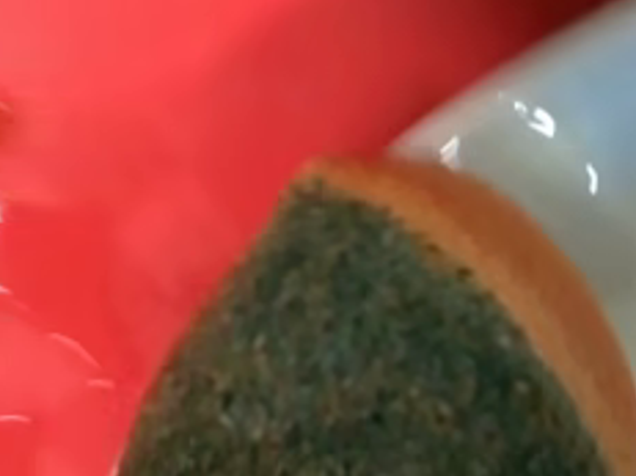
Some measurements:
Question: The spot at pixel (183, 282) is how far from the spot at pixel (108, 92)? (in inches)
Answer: about 0.9 inches

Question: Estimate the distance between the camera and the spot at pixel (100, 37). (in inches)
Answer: about 3.5 inches

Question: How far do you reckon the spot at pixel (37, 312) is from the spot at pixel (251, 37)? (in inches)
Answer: about 1.5 inches

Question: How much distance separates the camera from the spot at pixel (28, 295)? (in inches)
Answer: about 3.9 inches

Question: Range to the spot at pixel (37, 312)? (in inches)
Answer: about 3.9 inches

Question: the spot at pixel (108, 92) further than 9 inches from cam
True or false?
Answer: false

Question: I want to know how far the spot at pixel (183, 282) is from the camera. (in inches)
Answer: about 4.0 inches

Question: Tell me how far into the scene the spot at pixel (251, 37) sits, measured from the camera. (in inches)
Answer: about 3.7 inches

